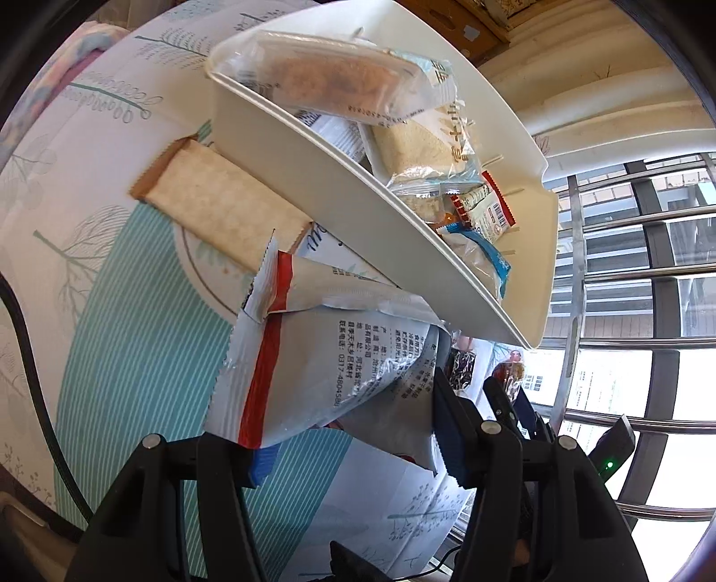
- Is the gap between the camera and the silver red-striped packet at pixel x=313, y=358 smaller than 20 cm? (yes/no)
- yes
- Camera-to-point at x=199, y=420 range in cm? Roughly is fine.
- The camera is 15 cm from the point at x=199, y=420.
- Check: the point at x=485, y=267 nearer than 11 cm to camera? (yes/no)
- no
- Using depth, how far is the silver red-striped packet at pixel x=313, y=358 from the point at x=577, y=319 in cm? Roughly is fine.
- Estimated: 46 cm.
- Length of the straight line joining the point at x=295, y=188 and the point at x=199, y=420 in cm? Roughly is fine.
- Looks like 17 cm.
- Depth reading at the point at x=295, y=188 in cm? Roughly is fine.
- 16 cm, roughly.
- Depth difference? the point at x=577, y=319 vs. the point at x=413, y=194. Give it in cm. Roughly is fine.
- The point at x=577, y=319 sits 15 cm further back.
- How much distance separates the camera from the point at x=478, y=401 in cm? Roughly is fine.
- Roughly 29 cm.
